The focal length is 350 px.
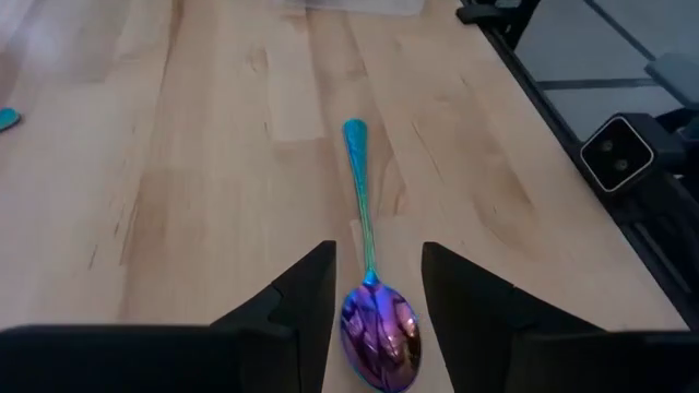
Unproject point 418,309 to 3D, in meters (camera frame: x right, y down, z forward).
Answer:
(0.040, 0.066, 0.212)

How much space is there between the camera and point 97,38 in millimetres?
336

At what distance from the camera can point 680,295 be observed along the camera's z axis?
9.10 inches

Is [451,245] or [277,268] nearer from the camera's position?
[277,268]

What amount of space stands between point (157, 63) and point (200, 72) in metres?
0.042

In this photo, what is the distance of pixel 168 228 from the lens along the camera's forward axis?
0.747ft

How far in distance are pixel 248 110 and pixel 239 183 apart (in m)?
0.077

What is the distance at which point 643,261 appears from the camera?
24.4 centimetres

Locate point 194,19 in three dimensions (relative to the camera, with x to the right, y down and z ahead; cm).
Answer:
(-16.5, -19.0, 36.9)

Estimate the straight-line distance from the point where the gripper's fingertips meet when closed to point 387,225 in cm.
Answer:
13.5

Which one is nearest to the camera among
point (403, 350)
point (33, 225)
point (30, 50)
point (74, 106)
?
point (403, 350)

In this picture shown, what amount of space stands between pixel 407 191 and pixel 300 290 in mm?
199

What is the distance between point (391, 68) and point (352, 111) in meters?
0.078

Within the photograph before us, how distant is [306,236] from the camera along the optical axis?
9.21 inches

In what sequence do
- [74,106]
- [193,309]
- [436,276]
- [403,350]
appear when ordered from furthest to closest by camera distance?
[74,106] → [193,309] → [403,350] → [436,276]

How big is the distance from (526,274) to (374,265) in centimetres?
10.2

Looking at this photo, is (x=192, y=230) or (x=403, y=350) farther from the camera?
(x=192, y=230)

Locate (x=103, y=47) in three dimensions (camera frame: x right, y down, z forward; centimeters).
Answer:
(-23.4, -14.3, 32.9)

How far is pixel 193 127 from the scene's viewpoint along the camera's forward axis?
11.05 inches

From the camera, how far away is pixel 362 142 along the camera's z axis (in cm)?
28.3

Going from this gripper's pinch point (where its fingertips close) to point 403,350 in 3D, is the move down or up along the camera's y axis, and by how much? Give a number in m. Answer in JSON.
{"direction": "down", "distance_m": 0.055}

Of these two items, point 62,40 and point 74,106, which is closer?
point 74,106

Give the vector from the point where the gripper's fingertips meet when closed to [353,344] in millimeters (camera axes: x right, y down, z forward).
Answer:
(-9, 53, 65)

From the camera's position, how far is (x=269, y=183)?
255 mm

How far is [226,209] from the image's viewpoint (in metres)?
0.240

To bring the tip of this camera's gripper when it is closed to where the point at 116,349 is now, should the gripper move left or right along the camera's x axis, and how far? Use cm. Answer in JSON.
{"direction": "left", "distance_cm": 3.3}

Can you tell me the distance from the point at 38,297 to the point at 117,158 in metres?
0.104
